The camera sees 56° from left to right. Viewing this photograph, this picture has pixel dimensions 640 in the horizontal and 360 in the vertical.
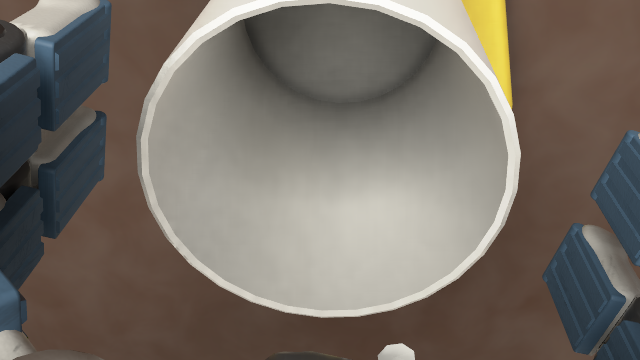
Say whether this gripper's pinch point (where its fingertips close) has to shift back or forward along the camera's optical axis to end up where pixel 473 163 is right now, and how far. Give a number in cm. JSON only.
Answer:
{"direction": "forward", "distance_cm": 4.1}

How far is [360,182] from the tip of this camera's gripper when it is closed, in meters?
0.094

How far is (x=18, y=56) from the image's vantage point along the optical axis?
0.102m

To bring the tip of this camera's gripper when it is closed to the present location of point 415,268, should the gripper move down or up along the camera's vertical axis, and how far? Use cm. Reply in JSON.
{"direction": "down", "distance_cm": 3.4}

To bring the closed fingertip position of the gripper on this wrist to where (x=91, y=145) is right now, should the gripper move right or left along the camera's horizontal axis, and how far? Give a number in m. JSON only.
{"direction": "left", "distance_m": 0.061}

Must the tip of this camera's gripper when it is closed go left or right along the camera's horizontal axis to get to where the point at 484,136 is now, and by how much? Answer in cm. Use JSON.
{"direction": "right", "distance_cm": 4.2}

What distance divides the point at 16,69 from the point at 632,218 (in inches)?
4.93

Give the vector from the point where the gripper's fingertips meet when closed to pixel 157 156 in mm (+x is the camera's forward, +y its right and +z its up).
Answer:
(18, -53, 0)

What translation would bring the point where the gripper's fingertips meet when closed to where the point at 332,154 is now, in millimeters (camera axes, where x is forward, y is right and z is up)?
(114, -2, 4)

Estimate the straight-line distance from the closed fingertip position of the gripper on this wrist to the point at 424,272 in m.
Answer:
0.054

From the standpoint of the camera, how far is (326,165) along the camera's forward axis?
25.5cm

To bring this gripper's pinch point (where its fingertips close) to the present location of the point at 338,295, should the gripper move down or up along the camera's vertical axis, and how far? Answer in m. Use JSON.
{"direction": "down", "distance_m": 0.043}

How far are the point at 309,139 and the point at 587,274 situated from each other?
15.0cm

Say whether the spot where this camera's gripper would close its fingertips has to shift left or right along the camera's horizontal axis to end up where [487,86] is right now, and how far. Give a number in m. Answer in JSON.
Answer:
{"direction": "right", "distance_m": 0.031}

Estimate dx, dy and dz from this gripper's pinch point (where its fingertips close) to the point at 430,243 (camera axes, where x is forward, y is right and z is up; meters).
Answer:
(0.041, 0.027, -0.027)

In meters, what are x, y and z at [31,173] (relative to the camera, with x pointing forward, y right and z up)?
(0.126, -0.060, 0.001)

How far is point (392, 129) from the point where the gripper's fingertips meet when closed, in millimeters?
122

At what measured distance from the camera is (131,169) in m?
0.362

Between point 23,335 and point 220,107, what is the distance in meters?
0.172

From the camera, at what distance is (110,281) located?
41.3 centimetres
